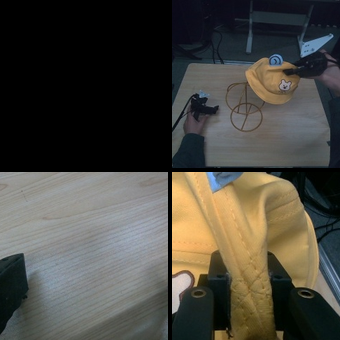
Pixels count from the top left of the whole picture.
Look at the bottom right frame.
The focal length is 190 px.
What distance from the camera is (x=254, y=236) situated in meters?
0.089

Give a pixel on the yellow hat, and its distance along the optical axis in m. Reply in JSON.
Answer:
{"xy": [247, 231], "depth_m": 0.086}

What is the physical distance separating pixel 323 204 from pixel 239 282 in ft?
6.033

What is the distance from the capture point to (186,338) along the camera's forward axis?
49 mm

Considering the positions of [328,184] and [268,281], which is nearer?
[268,281]

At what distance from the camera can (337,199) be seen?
5.401ft

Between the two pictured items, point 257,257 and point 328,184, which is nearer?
point 257,257

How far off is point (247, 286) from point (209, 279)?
0.017m

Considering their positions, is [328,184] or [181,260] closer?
[181,260]

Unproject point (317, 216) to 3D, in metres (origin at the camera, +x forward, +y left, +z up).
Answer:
(1.682, -0.500, 0.333)

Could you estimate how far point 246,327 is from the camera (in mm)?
83

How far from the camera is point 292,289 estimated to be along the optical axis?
7.9cm

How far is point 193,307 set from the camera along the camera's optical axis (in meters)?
0.062

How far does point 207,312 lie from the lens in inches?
2.39

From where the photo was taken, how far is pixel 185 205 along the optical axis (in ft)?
0.378

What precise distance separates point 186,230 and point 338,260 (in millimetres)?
1531

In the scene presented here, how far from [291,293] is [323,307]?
13 millimetres

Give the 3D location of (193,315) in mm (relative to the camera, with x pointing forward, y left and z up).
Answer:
(58, 20, -19)
